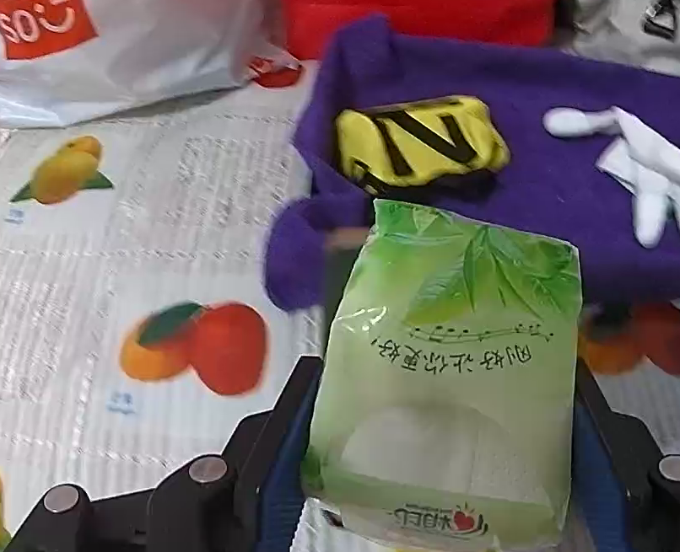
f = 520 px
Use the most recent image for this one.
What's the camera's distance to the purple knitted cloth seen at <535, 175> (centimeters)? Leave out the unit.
32.5
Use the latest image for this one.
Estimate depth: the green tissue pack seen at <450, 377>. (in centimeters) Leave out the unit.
9.6
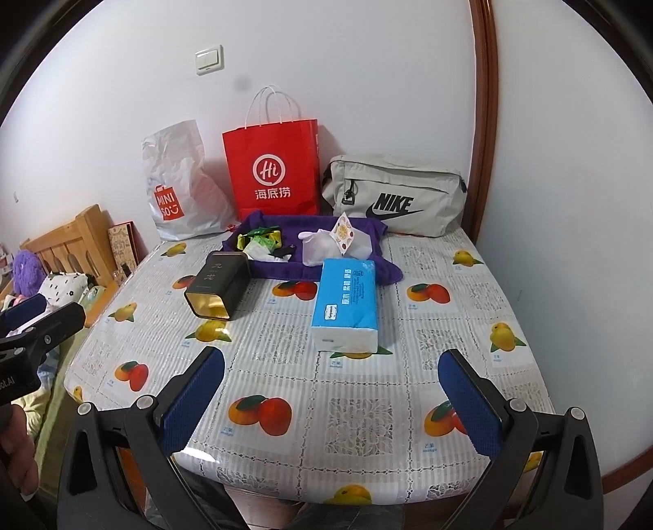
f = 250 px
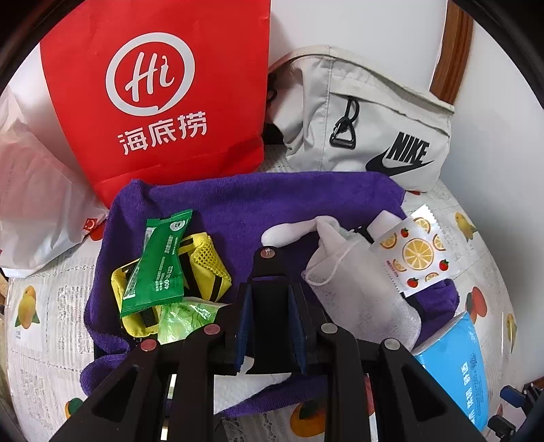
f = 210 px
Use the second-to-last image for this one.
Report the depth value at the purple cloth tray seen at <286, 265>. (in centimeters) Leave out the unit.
46.1
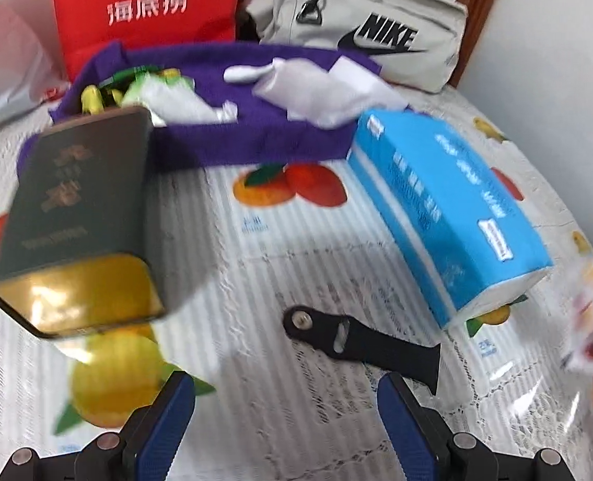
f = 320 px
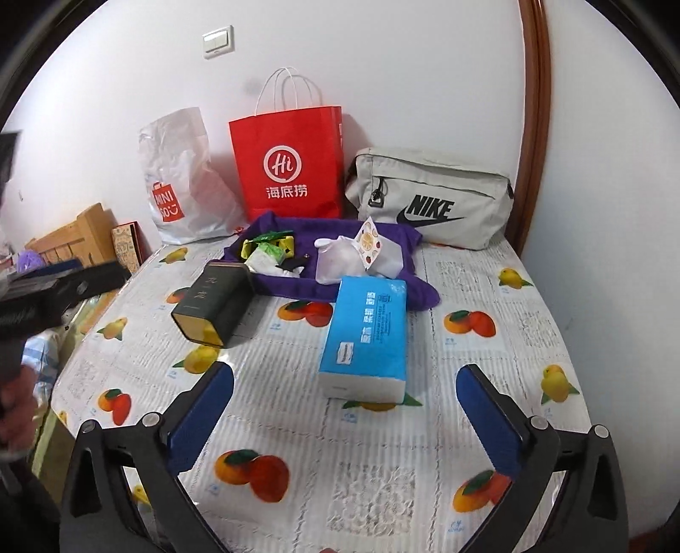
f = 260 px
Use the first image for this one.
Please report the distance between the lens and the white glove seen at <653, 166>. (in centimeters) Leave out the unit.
28.6
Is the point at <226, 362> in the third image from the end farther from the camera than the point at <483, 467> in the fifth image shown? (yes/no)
no
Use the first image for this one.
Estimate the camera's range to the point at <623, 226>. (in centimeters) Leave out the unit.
29.7
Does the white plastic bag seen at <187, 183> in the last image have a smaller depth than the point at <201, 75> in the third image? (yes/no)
no
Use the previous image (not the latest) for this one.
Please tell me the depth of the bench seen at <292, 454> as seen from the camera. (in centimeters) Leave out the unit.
12.2
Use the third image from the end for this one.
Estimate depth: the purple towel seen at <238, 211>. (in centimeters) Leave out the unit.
22.6
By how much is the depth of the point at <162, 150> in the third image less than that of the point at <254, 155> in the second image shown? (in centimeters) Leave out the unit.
36.7
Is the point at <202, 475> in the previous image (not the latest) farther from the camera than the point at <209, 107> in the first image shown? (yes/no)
no
